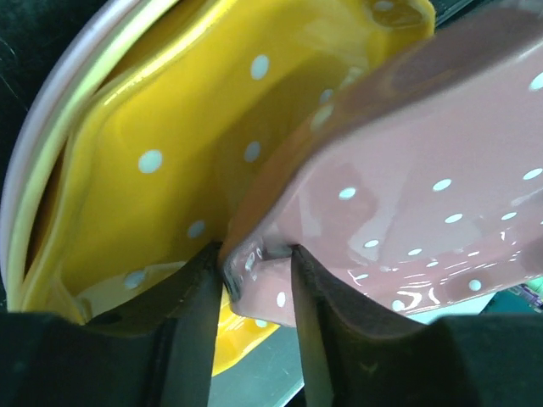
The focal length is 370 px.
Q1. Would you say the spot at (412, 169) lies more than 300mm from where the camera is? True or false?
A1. False

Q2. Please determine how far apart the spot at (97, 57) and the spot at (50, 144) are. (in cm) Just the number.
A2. 2.0

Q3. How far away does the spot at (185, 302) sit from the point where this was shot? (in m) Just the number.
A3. 0.086

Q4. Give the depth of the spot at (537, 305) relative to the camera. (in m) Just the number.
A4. 2.556

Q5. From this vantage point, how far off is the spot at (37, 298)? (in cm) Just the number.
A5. 8.3

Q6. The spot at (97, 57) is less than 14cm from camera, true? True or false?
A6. True

